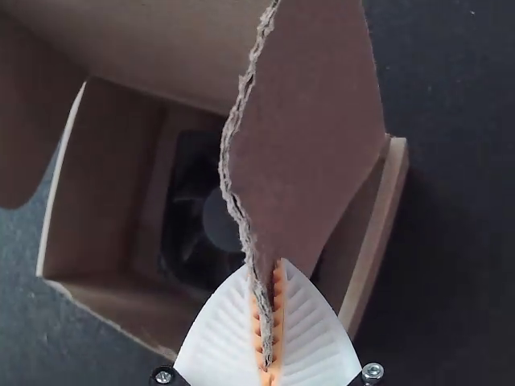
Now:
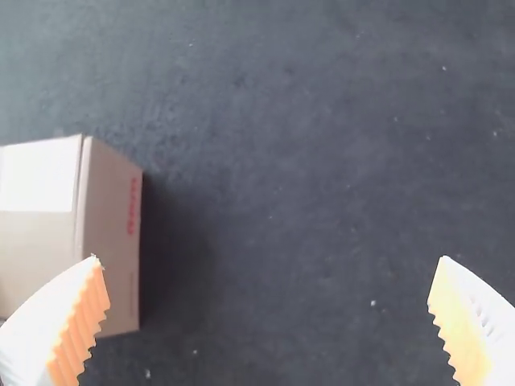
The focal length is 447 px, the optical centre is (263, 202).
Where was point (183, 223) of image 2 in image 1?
[447, 246]
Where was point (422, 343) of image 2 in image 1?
out of view
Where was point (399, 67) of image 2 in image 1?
out of view
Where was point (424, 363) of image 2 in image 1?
out of view
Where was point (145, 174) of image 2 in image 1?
[408, 166]
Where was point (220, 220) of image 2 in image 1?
[489, 253]
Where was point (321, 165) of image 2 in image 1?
out of view
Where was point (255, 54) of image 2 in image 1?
out of view
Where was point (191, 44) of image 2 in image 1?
[475, 10]
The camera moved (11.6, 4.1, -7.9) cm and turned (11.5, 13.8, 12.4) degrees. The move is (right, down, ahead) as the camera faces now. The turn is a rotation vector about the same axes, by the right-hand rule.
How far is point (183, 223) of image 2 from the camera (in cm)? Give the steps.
Same point in image 1: (447, 246)
Lens distortion: too large to triangulate
Estimated depth ≈ 32.7 cm
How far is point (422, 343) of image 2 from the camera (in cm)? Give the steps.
Same point in image 1: out of view, so can't triangulate
Estimated depth ≈ 28.6 cm
